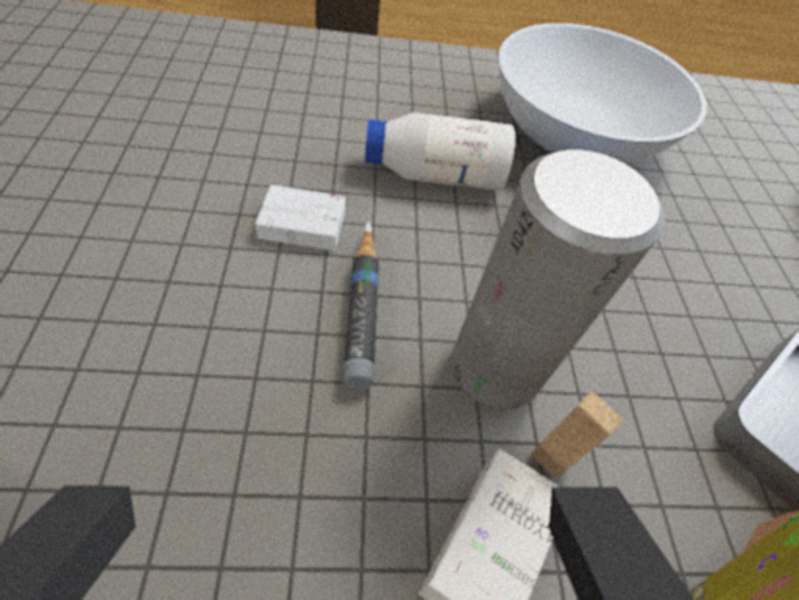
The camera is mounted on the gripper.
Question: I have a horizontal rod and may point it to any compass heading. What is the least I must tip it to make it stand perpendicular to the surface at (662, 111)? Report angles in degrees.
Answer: 35°.

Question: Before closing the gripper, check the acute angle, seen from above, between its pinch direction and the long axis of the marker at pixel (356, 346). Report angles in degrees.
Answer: 90°.

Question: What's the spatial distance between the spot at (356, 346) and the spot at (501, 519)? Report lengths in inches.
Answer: 4 inches.

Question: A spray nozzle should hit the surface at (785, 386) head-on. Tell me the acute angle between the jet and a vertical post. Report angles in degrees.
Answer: 0°.

